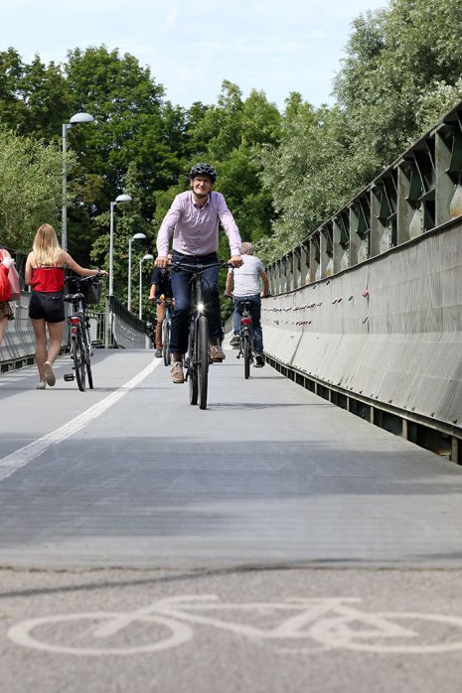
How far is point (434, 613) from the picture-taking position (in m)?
4.82

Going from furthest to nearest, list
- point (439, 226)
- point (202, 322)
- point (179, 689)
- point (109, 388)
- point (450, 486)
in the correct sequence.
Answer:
point (109, 388) → point (202, 322) → point (439, 226) → point (450, 486) → point (179, 689)

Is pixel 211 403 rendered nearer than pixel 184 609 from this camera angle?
No

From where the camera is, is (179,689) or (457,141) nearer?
(179,689)

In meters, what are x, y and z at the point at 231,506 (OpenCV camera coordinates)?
(0.00, 0.75, 7.22)

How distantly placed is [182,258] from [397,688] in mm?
10494

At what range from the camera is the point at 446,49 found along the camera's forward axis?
58.7 metres

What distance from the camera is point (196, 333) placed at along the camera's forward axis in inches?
548

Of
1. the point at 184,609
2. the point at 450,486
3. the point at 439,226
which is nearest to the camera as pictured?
the point at 184,609

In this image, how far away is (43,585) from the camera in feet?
17.3

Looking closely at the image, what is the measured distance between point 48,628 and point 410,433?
661 centimetres

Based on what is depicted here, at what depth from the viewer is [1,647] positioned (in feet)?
14.3

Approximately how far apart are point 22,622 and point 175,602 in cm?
53

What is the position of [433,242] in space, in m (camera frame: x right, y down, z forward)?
(1.41, -0.72, 10.75)

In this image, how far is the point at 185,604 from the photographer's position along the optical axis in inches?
195

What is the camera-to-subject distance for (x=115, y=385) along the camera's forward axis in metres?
19.3

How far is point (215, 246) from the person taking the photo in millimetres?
14435

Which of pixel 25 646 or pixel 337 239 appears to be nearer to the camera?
pixel 25 646

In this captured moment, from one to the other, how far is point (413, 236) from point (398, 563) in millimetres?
7834

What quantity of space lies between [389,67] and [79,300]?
43.6 meters

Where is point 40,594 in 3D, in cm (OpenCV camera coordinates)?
(-63, 82, 511)

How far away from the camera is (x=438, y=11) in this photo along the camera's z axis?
195 feet

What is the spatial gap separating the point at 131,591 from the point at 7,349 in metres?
20.3
